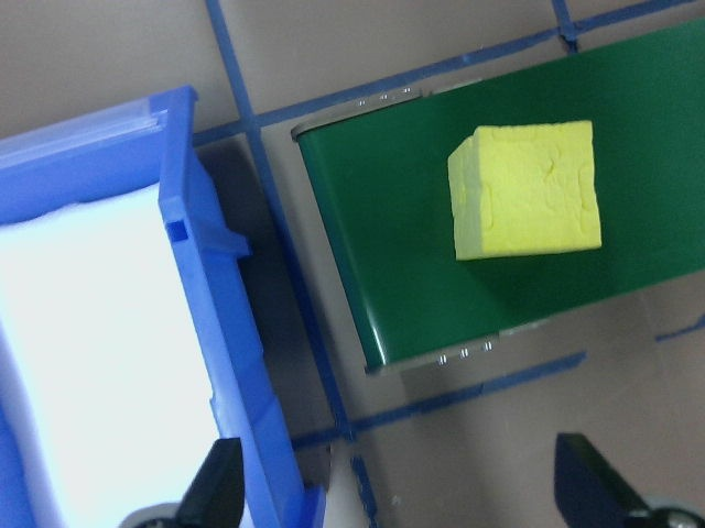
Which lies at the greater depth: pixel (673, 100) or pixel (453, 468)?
Pixel (453, 468) sits farther back.
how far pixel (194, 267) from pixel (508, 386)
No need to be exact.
Roughly 0.25m in a straight line.
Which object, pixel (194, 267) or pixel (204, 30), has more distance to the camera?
Pixel (204, 30) is further away.
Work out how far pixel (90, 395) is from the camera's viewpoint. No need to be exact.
Roughly 0.34m from the viewpoint.
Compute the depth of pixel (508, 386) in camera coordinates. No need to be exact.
Its depth is about 0.37m.
